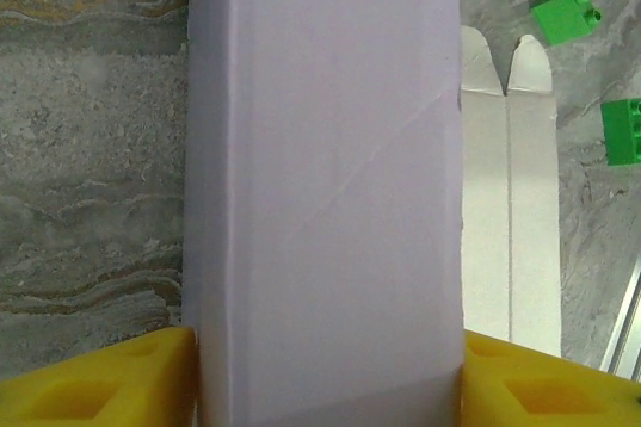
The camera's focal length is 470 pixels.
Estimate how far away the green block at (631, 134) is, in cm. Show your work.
Real size: about 4.7 cm
Edge pixels: (627, 99), (635, 163)
Size in pixels = sqrt((635 - 627)^2 + (163 - 99)^2) = 64 px
Distance = focal length * real size / size in pixels = 470 * 4.7 / 64 = 34.5 cm
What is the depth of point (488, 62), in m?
0.288
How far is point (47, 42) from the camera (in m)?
0.183
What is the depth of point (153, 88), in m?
0.201
